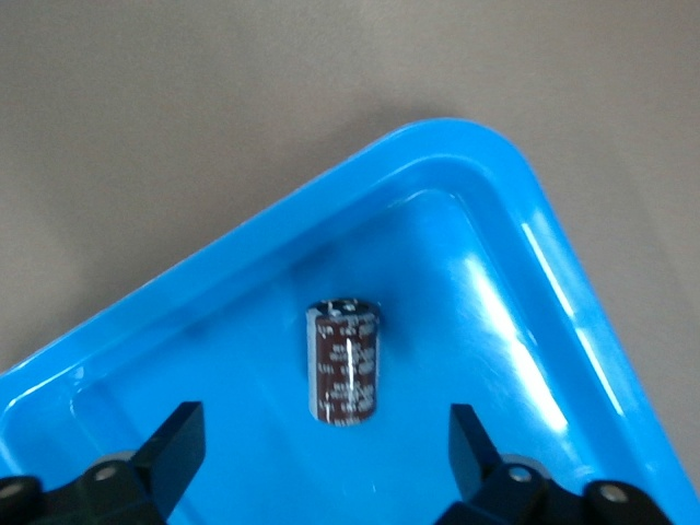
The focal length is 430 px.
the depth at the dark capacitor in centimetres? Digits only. 16.5
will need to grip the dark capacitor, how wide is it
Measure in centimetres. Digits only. 2.7
